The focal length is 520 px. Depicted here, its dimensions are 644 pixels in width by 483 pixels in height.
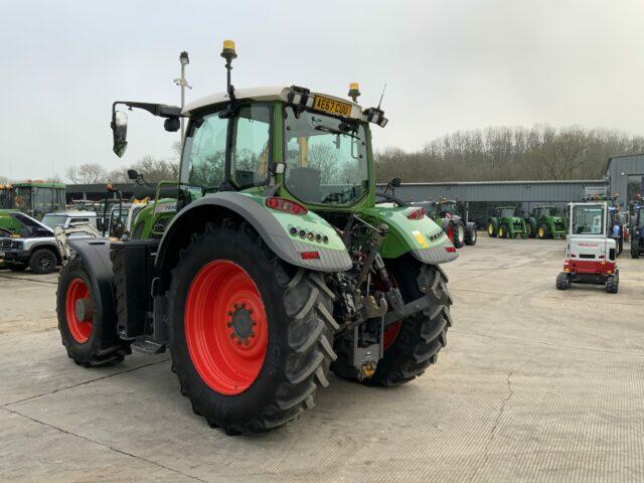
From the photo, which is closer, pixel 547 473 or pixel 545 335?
pixel 547 473

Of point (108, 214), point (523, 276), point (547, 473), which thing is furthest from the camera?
point (108, 214)

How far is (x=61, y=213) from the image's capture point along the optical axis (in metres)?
15.3

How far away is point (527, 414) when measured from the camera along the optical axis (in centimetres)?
400

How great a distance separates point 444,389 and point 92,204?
26.5m

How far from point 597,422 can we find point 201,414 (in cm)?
289

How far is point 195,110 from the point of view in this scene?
443cm

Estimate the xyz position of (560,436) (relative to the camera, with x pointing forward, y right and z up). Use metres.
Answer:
(3.59, 1.65, -1.34)

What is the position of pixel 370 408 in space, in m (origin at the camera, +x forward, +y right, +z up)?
(4.07, 0.38, -1.30)

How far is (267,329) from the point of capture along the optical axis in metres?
3.48

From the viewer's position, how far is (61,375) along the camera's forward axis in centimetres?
477

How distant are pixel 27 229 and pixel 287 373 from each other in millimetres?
12580

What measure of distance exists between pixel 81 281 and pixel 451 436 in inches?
149

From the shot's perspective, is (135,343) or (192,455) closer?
(192,455)

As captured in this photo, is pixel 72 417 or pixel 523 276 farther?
pixel 523 276

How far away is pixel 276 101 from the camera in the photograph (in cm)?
384

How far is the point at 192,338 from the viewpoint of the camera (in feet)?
12.8

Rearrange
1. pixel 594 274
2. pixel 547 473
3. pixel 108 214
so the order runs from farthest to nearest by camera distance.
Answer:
pixel 108 214 > pixel 594 274 > pixel 547 473

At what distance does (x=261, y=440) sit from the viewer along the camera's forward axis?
3.44 meters

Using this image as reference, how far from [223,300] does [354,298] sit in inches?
39.5

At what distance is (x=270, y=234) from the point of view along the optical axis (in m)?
3.18

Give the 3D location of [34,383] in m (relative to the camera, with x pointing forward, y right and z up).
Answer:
(4.55, -2.51, -1.25)

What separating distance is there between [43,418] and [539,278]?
39.7 ft
